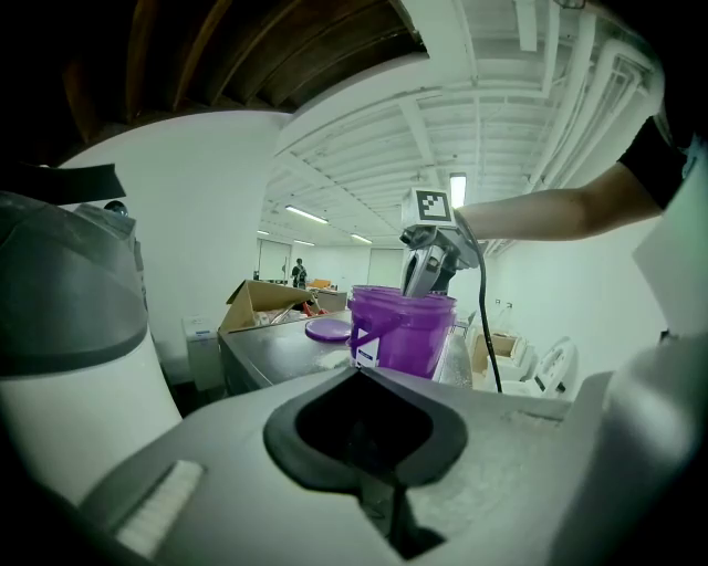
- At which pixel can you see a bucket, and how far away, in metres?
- x=404, y=332, 0.19 m
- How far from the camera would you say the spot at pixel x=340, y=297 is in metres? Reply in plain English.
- Close to 3.56 m.
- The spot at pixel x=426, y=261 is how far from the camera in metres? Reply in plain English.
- Roughly 0.24 m.
